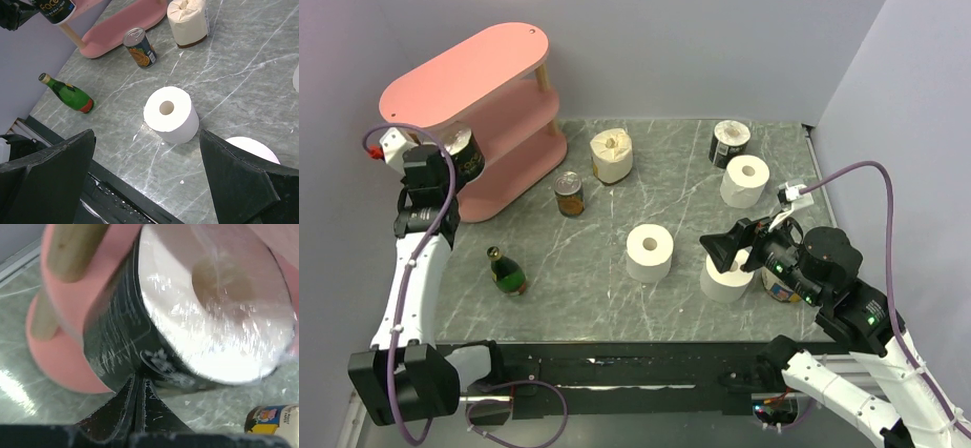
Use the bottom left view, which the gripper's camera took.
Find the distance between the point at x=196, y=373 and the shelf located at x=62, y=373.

277 mm.

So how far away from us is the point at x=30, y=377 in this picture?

359 mm.

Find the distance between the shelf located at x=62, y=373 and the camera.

353 mm.

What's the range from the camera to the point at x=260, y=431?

463 mm.

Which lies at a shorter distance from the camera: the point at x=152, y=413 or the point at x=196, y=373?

The point at x=152, y=413.

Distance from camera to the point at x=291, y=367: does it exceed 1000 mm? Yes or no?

No.

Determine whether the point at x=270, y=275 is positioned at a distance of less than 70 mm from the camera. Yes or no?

No.

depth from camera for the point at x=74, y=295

210 mm.

